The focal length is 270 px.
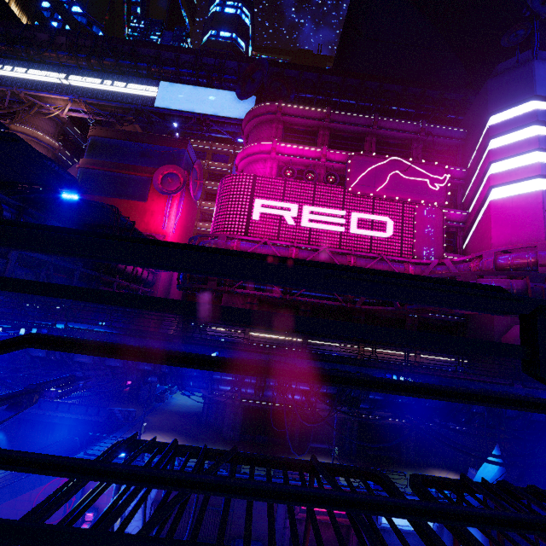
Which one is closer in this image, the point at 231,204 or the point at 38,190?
the point at 38,190

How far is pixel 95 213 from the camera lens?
1577 centimetres

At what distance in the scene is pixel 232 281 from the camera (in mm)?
22359

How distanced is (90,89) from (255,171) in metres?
26.4

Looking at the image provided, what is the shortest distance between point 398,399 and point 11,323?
1798cm

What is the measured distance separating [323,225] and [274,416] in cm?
1760

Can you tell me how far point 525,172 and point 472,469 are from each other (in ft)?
79.8

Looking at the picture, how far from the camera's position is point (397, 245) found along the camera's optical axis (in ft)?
82.6

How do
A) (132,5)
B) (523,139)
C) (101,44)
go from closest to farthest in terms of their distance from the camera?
(523,139), (101,44), (132,5)

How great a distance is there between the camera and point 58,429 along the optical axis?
75.4 ft

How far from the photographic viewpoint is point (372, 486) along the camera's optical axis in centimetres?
1823

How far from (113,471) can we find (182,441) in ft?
82.7

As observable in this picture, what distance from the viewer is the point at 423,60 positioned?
5262 cm

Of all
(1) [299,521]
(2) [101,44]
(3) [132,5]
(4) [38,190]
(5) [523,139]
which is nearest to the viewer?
(4) [38,190]

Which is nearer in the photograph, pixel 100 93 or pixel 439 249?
pixel 439 249

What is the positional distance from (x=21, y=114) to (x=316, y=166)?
39.8m

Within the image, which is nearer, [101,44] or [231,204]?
[231,204]

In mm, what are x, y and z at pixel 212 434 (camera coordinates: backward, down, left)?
(-23578, 13963, 5268)

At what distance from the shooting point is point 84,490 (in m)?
16.9

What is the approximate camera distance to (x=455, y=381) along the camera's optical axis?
12281mm

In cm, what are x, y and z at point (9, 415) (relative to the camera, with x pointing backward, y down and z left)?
(-280, 146, 270)

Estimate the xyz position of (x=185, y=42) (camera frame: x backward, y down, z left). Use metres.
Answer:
(-67.81, -57.32, 21.72)

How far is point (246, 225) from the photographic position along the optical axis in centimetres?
2497
